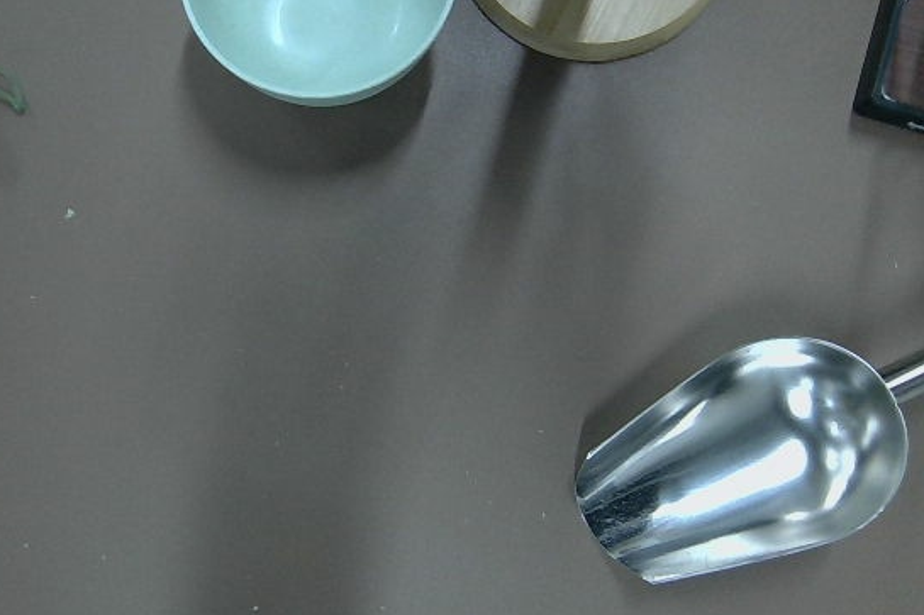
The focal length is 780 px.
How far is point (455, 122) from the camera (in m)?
0.42
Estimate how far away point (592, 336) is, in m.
0.41
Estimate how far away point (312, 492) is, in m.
0.40
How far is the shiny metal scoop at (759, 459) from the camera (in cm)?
37.5
